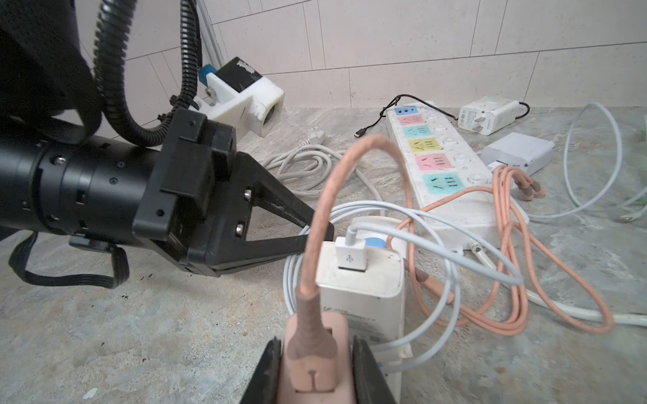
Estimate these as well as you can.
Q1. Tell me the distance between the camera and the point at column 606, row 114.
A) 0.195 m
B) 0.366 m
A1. B

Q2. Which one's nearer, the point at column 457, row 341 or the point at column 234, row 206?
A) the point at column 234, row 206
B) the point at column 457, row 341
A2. A

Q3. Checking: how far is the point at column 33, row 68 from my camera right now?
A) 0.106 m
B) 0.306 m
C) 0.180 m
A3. A

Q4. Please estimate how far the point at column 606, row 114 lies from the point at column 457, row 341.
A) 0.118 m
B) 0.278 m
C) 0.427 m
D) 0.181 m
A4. C

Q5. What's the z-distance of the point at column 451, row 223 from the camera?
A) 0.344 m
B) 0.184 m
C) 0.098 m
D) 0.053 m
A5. B

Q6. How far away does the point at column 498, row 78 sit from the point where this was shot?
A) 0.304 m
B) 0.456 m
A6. B

